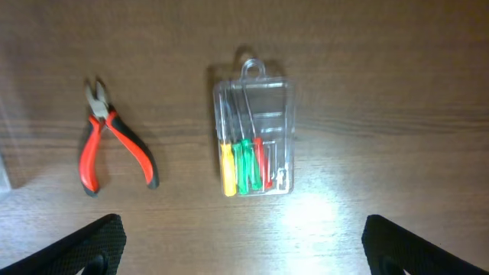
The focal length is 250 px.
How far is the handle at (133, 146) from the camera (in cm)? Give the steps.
Actual span ≈ 8.1 cm
Edge pixels: (110, 111), (158, 183)
Apparent span = √((158 - 110)² + (183 - 111)²) = 87 px
Distance = focal length × actual span / apparent span = 250 × 8.1 / 87 = 23.3 cm
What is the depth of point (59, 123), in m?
0.228
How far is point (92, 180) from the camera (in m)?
0.238
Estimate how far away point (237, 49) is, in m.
0.220
